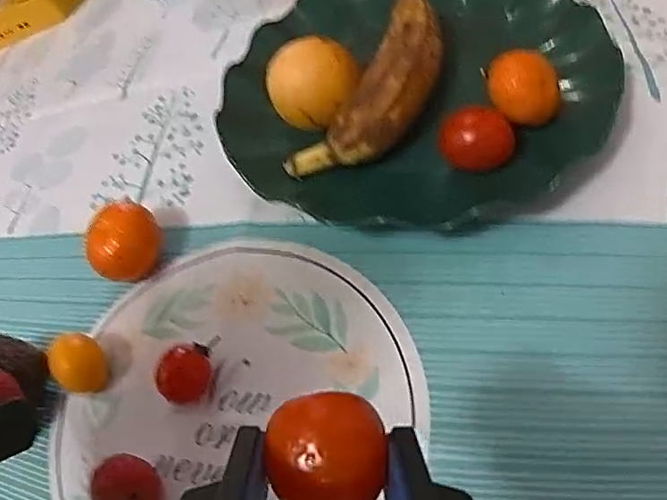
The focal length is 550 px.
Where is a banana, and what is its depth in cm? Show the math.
Location: (389, 98)
Opposite edges: (357, 86), (413, 124)
Span in the image = sqrt((413 - 357)^2 + (124 - 86)^2) = 68 px
True span ≈ 3.5 cm
Depth = focal length * true span / span in the image = 550 * 3.5 / 68 = 28.3 cm
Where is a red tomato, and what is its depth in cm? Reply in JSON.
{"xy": [479, 138], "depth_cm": 24.9}
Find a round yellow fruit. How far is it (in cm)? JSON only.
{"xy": [314, 74], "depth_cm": 27.7}
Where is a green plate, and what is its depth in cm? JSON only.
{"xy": [493, 10], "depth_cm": 31.5}
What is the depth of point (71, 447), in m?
0.268
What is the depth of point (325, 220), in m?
0.255
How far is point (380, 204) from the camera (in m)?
0.265
